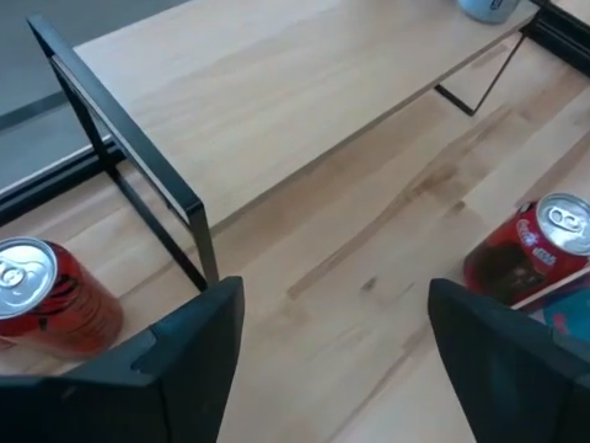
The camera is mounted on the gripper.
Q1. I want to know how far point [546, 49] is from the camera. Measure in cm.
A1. 59.0 cm

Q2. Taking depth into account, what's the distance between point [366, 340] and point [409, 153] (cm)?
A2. 23.1 cm

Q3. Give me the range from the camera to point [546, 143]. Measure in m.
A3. 0.499 m

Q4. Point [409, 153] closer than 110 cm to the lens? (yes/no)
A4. yes

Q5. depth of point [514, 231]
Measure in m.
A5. 0.315 m

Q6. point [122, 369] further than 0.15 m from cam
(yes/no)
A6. no

